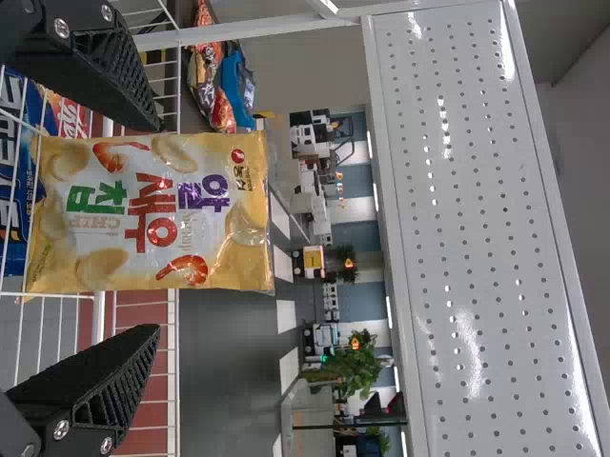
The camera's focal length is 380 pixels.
Tell which is farther away: the spot at pixel column 198, row 210 or the spot at pixel column 214, row 67.

the spot at pixel column 214, row 67

Which of the spot at pixel column 92, row 154 and the spot at pixel column 566, row 98 is at the front, depth-wise?

the spot at pixel column 92, row 154

How far away from the viewer does the spot at pixel column 520, row 327 sit? No need to be exact.

39cm

What distance is the spot at pixel column 44, row 239 from the camera at? No need to be exact.

35cm

How far into the scene is the spot at pixel column 299, row 89, counting from the camera? No need to be exact.

232cm

How far apart, point to point, are the spot at pixel column 92, row 154 and the spot at pixel column 520, row 327? No need to be exact.

47cm

